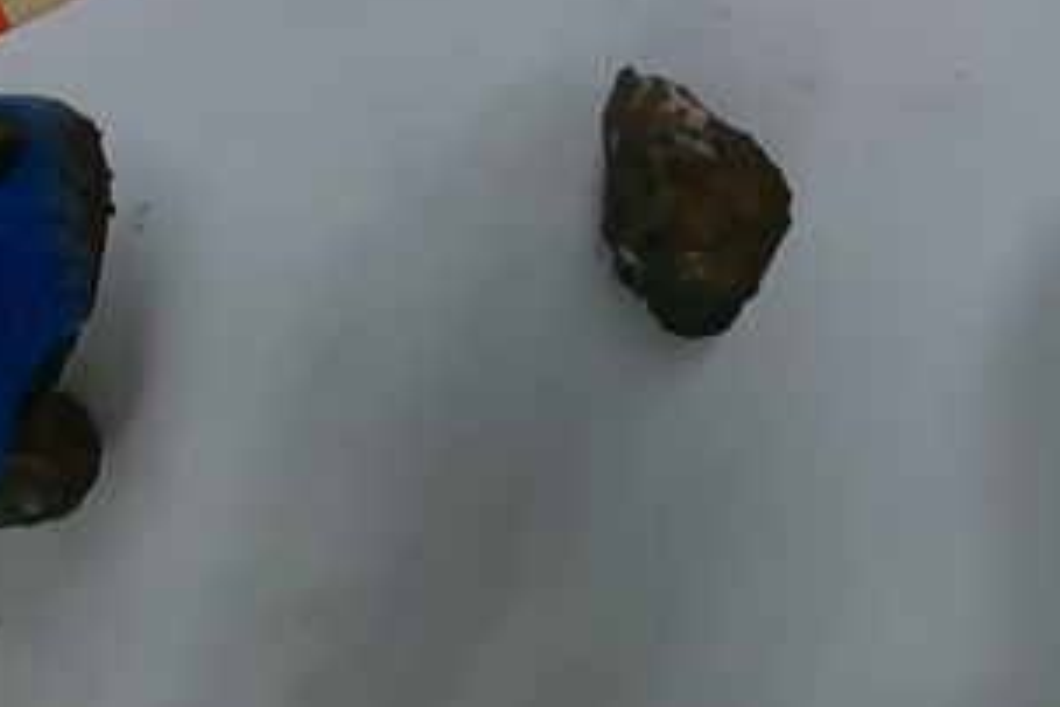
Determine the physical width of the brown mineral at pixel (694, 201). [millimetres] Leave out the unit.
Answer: 19
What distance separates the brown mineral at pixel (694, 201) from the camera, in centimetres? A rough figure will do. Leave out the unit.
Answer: 13
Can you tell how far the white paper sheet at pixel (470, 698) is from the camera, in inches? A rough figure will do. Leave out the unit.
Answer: 7
